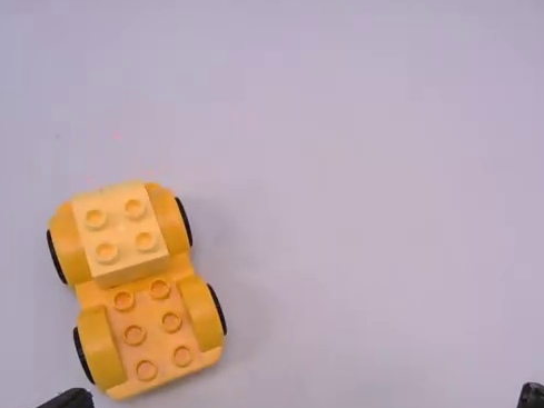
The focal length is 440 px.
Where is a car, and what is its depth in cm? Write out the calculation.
Position in the image: (155, 336)
Endpoints: (99, 190), (167, 382)
Span in pixels = √((167 − 99)² + (382 − 190)²) = 204 px
True span ≈ 8.8 cm
Distance from the camera = focal length × true span / span in pixels = 440 × 8.8 / 204 = 19.0 cm
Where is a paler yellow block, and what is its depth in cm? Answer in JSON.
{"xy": [120, 234], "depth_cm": 18.3}
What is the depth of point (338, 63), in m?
0.30
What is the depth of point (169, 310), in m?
0.19
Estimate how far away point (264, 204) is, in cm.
24.9
